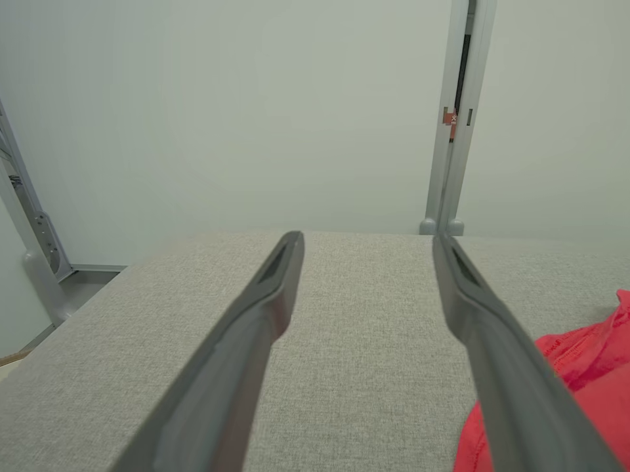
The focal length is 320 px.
Identify the one closer to the camera: the spot at (526, 32) or the spot at (21, 176).
(A) the spot at (526, 32)
(B) the spot at (21, 176)
Answer:
(A) the spot at (526, 32)
distance camera the spot at (426, 151)
(A) 26.6 inches
(B) 58.2 inches
(C) 126.9 inches
(D) 277.0 inches
Answer:
(A) 26.6 inches
Say the depth of the spot at (126, 27).
(A) 25.0 inches
(B) 12.2 inches
Answer:
(A) 25.0 inches
what depth is the spot at (139, 107) at
(A) 162.8 inches
(B) 90.5 inches
(C) 50.3 inches
(D) 27.9 inches
Answer:
(D) 27.9 inches
